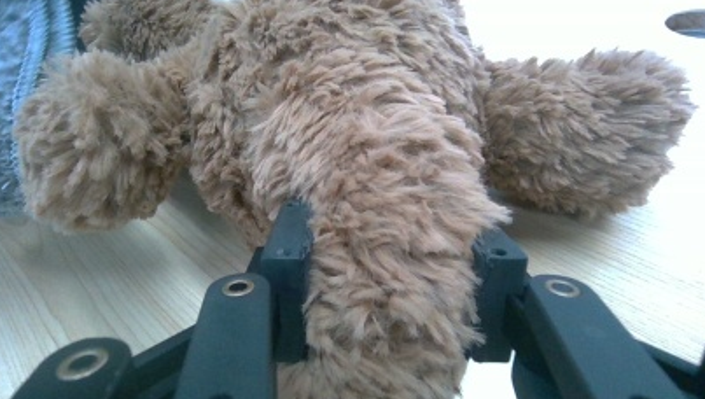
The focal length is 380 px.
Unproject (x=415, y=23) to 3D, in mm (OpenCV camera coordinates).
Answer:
(17, -46, 101)

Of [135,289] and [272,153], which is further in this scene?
[135,289]

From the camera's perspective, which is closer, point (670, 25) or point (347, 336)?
point (347, 336)

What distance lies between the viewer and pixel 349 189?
3.16 inches

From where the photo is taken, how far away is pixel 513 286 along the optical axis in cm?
7.4

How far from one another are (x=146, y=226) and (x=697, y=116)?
0.330 m

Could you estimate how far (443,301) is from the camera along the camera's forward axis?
2.82 inches

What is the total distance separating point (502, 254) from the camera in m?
0.075

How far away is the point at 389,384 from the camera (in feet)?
0.227

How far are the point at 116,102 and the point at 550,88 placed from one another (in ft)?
0.491

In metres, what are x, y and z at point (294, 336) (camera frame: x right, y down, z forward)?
(-0.011, 0.027, 0.073)

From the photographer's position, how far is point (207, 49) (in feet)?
0.345

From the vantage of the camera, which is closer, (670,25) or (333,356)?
(333,356)

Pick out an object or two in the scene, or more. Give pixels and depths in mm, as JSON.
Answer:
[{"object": "furry leg", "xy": [385, 280], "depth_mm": 71}]

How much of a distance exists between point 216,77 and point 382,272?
0.072m

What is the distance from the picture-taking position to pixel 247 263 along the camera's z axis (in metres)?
0.197

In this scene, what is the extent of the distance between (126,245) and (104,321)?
1.91 inches

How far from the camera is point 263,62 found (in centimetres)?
9.9
